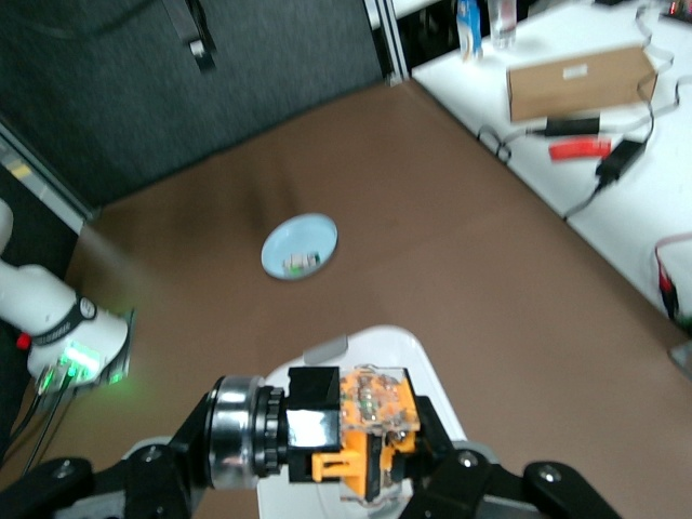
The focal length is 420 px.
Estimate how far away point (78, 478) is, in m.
0.10
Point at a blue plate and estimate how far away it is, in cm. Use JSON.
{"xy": [298, 248], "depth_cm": 94.8}
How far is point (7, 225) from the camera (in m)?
0.74
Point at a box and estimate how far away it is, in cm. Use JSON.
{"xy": [601, 80], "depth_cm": 95.2}
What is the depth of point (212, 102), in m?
1.37
